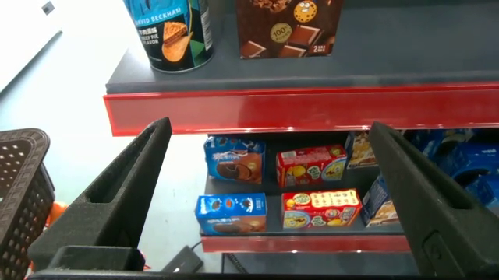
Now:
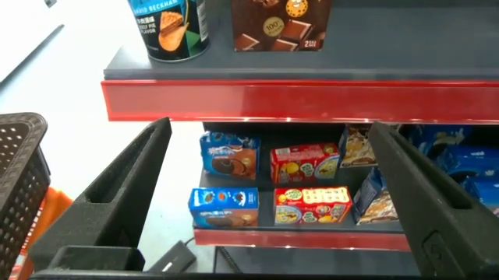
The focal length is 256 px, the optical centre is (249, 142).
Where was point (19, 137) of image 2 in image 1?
[21, 154]
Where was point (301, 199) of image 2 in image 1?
[309, 203]
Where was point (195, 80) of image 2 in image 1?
[201, 91]
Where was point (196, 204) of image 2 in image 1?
[203, 211]
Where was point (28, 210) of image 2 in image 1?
[33, 230]
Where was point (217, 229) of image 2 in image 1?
[225, 236]
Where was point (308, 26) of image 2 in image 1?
[317, 30]
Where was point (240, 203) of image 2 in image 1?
[248, 209]
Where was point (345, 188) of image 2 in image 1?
[353, 191]
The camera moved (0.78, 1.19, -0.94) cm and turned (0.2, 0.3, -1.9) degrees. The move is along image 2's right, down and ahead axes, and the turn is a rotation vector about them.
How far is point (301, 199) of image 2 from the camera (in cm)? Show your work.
In image 1: (309, 203)
Lens distortion: small
Corrected for the turn = (309, 203) rotated by (-0.2, -0.3, 1.9) degrees = (306, 206)
Parallax in y = 206 - 199 = 7 px, too small to triangulate
Depth ≈ 49.9 cm
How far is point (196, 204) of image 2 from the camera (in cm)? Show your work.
In image 1: (203, 211)
Lens distortion: small
Corrected for the turn = (203, 211) rotated by (-0.2, -0.3, 1.9) degrees = (199, 210)
Parallax in y = 210 - 204 = 6 px, too small to triangulate
Depth ≈ 49.6 cm
